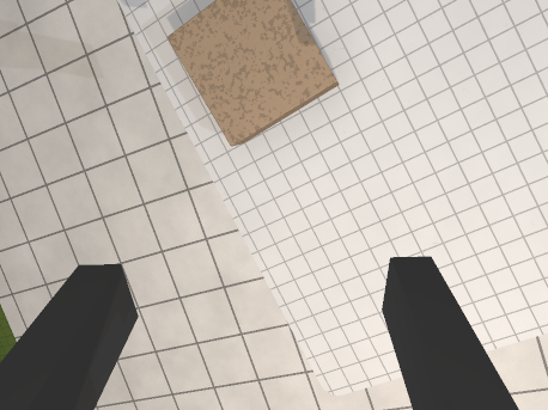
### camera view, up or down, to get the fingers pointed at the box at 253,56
up

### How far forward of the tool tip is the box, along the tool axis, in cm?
17.9

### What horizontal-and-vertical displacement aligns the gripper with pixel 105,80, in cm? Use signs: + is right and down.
-16.1, -1.2

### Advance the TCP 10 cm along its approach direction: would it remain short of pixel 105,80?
Yep.

